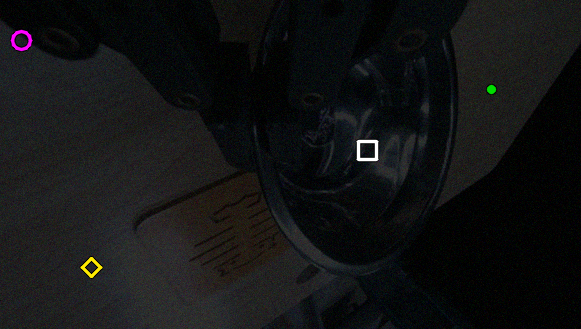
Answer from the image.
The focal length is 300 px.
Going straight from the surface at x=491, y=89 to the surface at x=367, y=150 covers 32.3 cm.
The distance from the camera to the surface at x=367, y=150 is 18.8 cm.
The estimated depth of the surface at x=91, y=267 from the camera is 19.1 cm.
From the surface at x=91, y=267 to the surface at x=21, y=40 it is 14.2 cm.
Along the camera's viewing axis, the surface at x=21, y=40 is 11.0 cm out.
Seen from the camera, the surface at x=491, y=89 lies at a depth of 40.2 cm.
